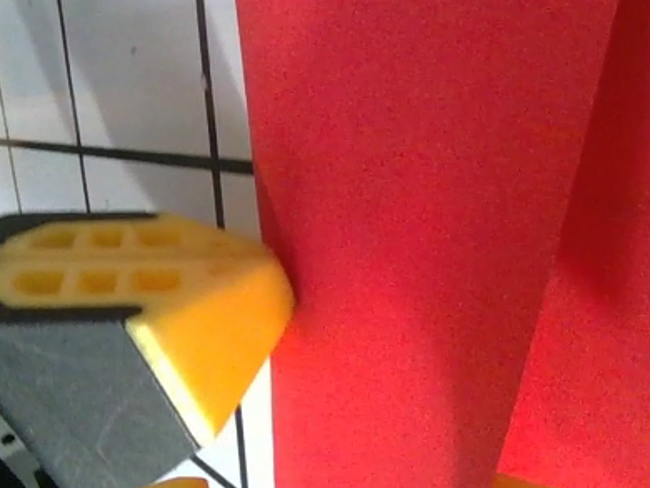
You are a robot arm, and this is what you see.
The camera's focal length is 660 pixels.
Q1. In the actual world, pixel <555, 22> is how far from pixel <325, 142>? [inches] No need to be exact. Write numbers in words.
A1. Two inches

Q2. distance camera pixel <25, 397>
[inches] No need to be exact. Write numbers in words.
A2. Five inches

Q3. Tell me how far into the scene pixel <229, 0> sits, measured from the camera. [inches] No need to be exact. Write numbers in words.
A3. Six inches

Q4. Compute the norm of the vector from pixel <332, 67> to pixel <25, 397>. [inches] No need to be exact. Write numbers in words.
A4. Three inches

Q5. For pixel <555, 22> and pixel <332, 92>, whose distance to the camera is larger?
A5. Pixel <332, 92>

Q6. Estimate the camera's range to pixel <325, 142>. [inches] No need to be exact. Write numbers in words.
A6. Five inches

